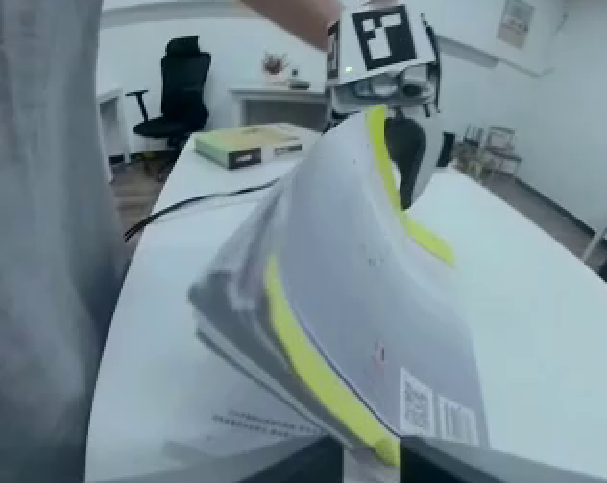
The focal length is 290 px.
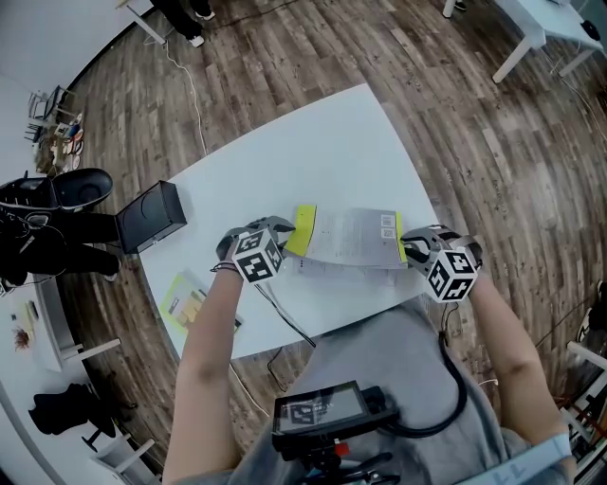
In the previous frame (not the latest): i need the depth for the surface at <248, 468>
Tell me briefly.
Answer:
Depth: 0.07 metres.
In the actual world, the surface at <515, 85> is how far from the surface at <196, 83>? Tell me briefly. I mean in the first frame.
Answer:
It comes to 3.47 metres.
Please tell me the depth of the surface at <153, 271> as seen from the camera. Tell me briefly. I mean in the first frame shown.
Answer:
It's about 0.27 metres away.
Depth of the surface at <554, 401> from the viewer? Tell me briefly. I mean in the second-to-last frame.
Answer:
Roughly 0.14 metres from the viewpoint.
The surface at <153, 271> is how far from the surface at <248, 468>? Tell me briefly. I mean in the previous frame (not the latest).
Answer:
Around 0.24 metres, point to point.
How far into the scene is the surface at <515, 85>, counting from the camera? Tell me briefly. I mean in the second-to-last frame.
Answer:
Roughly 2.83 metres.
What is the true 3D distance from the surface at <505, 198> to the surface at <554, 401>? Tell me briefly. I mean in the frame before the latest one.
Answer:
Roughly 3.28 metres in a straight line.
